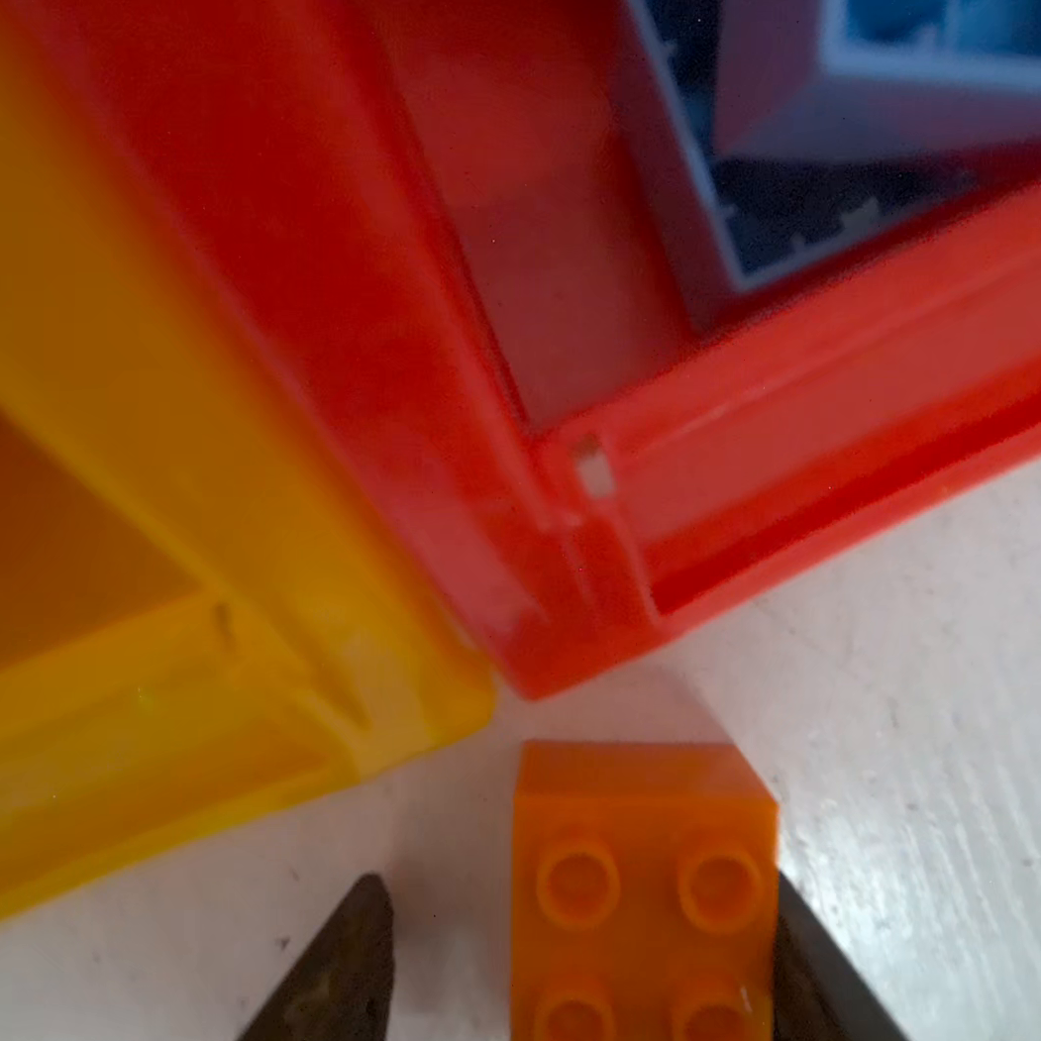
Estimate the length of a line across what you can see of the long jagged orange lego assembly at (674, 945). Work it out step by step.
Real span ≈ 3.0 cm
Endpoints: (512, 944), (772, 947)
Apparent span = √((772 − 512)² + (947 − 944)²) = 260 px
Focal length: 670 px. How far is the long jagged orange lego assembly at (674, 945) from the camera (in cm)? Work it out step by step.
Distance = focal length × real span ÷ apparent span = 670 × 3.0 ÷ 260 = 7.7 cm
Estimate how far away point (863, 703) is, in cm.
9.8
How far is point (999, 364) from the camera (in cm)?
5.8
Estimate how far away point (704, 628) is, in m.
0.10
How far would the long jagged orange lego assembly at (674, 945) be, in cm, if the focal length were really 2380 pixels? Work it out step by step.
Distance = focal length × real span ÷ apparent span = 2380 × 3.0 ÷ 260 = 27.5 cm
